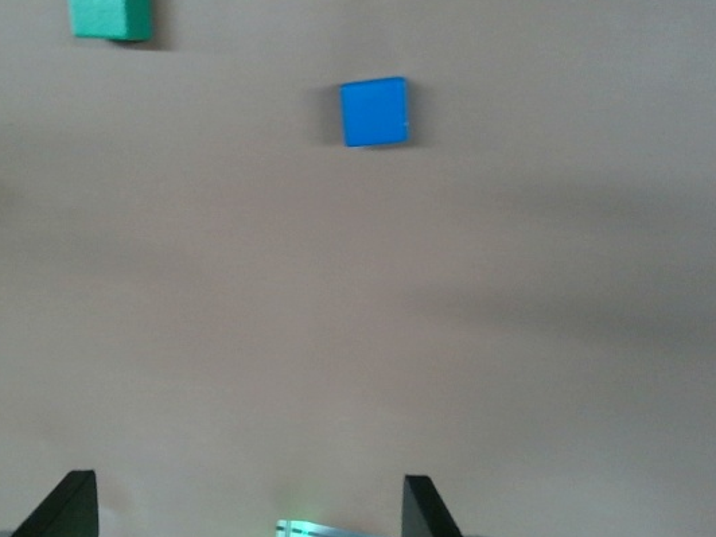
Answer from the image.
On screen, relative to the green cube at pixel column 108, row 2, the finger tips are lower.
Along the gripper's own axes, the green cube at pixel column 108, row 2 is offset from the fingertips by 13.3 centimetres left, 26.6 centimetres up and 28.6 centimetres forward.
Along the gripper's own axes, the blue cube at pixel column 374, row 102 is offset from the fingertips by 8.1 centimetres right, 18.5 centimetres up and 27.5 centimetres forward.
